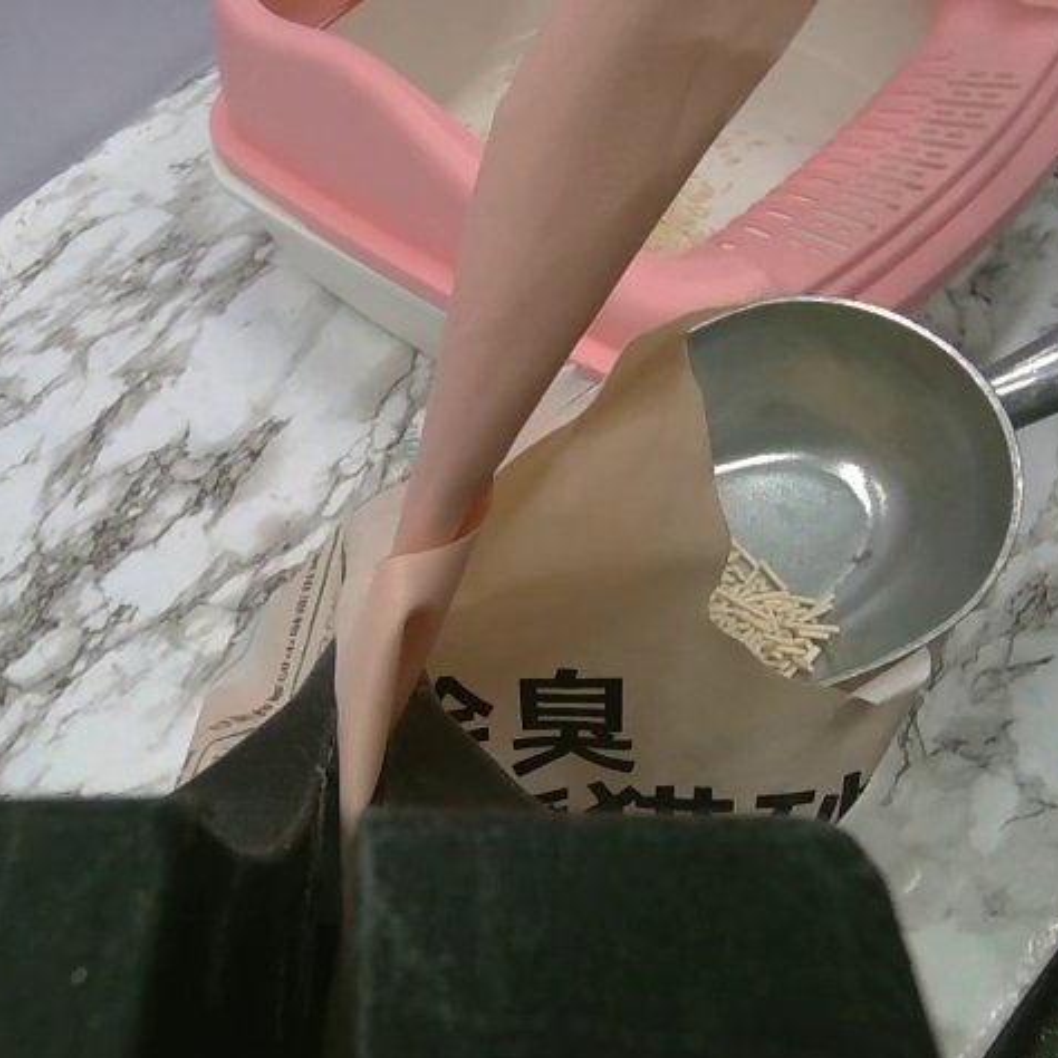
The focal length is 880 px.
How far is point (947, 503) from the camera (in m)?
0.18
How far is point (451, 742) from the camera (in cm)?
9.6
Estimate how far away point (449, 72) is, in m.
0.54
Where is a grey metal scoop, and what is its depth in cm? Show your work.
Position in the image: (862, 440)
Opposite edges: (906, 320), (912, 650)
Size in the image = sqrt((912 - 906)**2 + (650 - 320)**2) = 330 px
Real size ~ 6.5 cm
Distance = focal length * real size / size in the image = 880 * 6.5 / 330 = 17.3 cm
